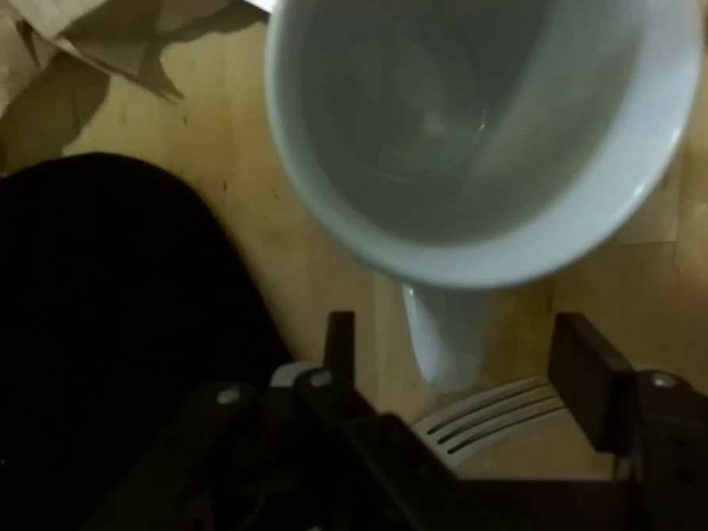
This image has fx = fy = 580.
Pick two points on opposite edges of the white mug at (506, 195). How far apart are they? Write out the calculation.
Physical size ≈ 6.6 cm
Edges: (298, 195), (647, 195)
Size in the image = 647 - 298 = 349 px
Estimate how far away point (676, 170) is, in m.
0.214
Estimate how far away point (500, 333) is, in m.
0.225
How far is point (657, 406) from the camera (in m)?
0.110
